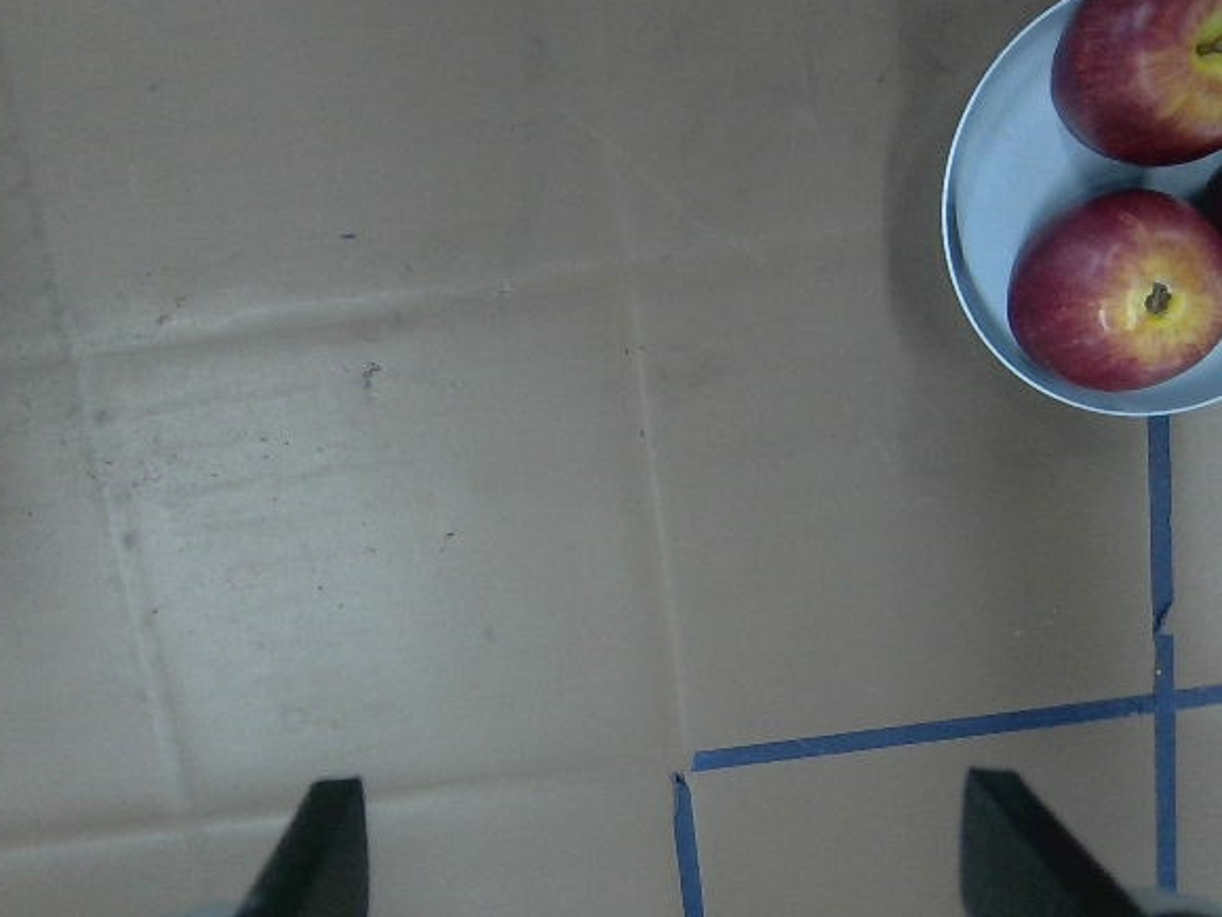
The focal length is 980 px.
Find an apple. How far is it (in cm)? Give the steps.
Pixel: (1121, 291)
Opposite edges: (1077, 204), (1164, 380)
Apparent span = sqrt((1164 - 1077)^2 + (380 - 204)^2) = 196 px
Physical span ≈ 7.6 cm
Depth = focal length * physical span / apparent span = 980 * 7.6 / 196 = 38.0 cm
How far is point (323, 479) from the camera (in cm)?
45.0
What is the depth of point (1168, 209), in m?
0.370
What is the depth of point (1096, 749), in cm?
47.6
